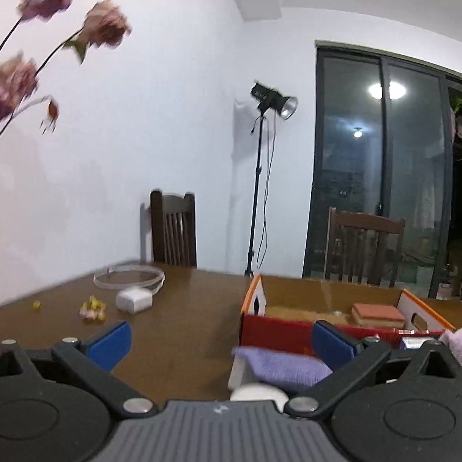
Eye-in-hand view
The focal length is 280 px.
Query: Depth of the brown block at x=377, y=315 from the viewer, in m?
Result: 0.472 m.
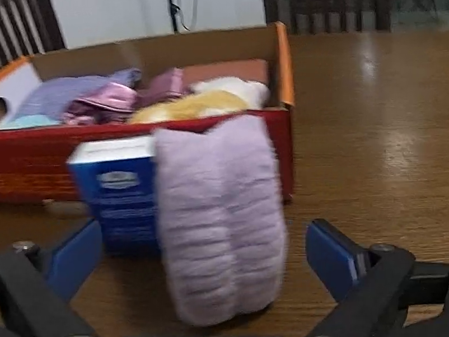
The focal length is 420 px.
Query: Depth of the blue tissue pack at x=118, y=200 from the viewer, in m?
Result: 0.225 m.
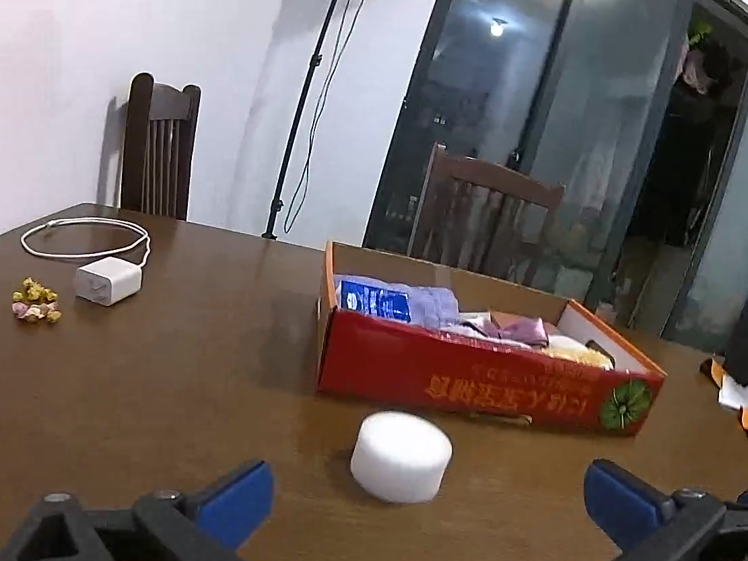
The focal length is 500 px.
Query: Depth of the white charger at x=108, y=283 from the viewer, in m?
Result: 0.390 m.
